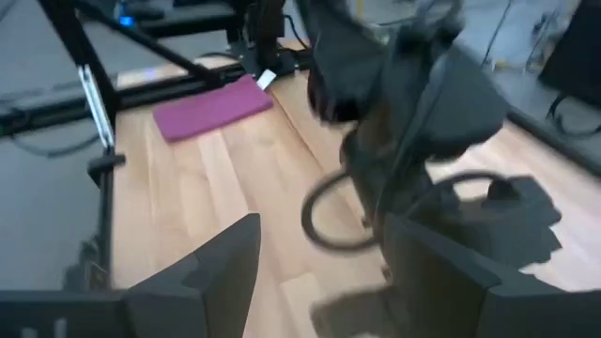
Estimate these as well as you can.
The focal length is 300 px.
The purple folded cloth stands 0.6 inches high.
